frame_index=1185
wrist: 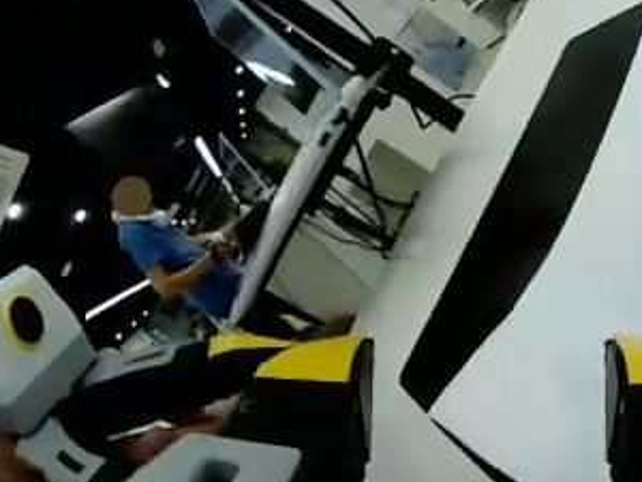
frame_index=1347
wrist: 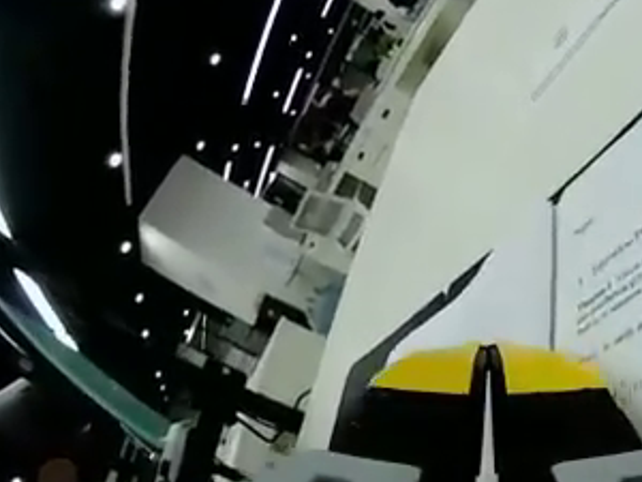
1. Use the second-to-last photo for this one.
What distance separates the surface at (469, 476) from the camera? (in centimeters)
The surface at (469, 476) has a depth from the camera of 19.5 cm.
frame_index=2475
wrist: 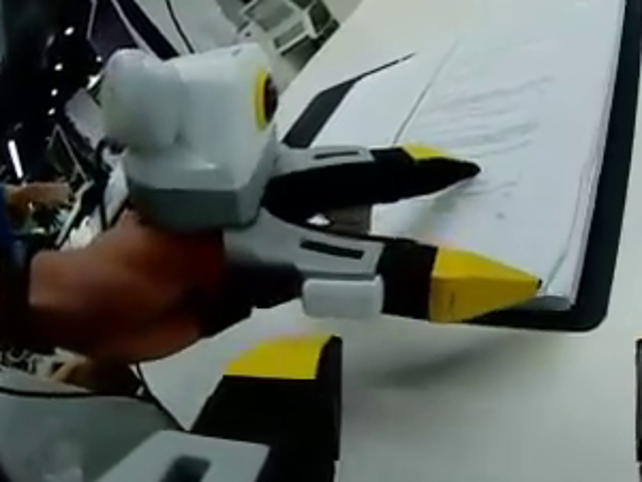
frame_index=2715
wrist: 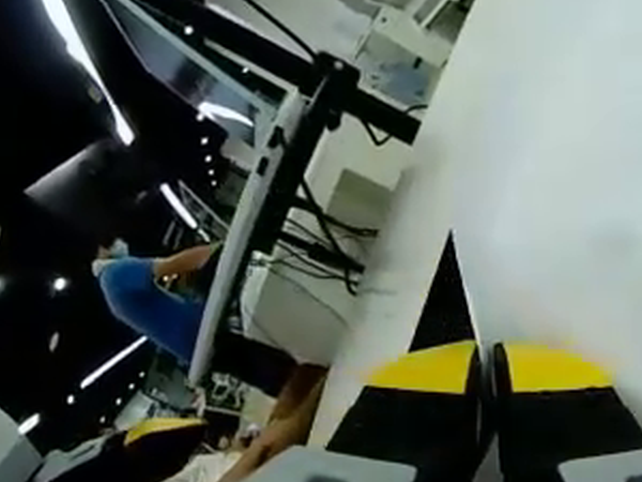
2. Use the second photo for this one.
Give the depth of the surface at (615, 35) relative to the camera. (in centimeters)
Measured from the camera, the surface at (615, 35) is 19.0 cm away.
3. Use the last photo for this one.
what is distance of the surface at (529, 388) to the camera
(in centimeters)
The surface at (529, 388) sits 8.4 cm from the camera.
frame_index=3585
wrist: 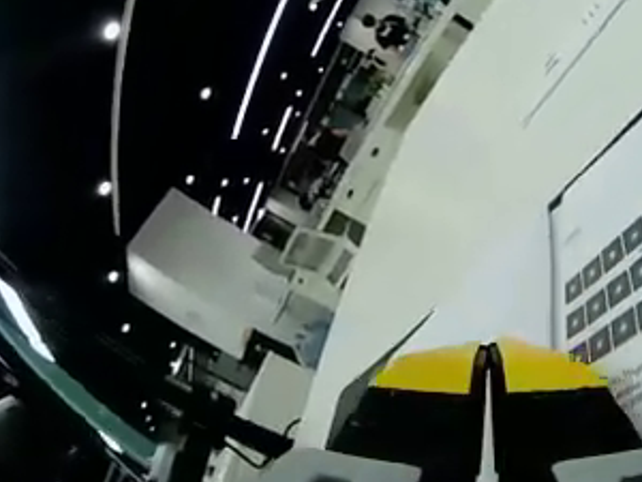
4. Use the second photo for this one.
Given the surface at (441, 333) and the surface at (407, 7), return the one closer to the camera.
Of the surface at (441, 333) and the surface at (407, 7), the one in front from the camera's view is the surface at (441, 333).
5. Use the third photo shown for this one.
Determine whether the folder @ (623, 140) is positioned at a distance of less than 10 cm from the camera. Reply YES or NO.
NO
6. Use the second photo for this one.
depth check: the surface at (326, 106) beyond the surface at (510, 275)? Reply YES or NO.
YES
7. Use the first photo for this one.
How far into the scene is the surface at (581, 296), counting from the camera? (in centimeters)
In camera coordinates, the surface at (581, 296) has a depth of 17.7 cm.
